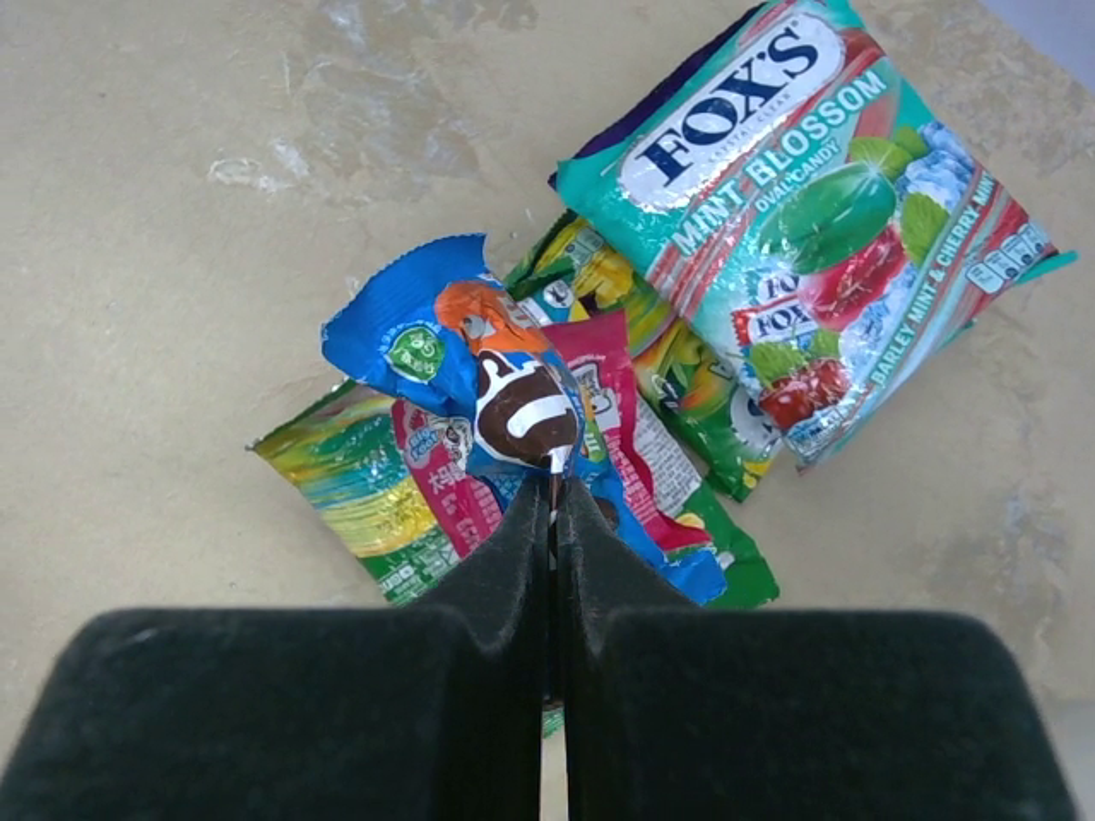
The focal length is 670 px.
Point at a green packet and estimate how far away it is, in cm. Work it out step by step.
Location: (728, 426)
Endpoints: (535, 246), (769, 462)
Apparent size = sqrt((769 - 535)^2 + (462 - 246)^2) = 318 px
Physical size: about 14.3 cm
Distance = focal length * physical size / apparent size = 670 * 14.3 / 318 = 30.1 cm
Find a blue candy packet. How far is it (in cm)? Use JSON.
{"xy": [432, 334], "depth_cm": 14.6}
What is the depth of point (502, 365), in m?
0.145
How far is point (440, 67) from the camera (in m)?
0.313
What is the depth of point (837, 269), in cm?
24.3
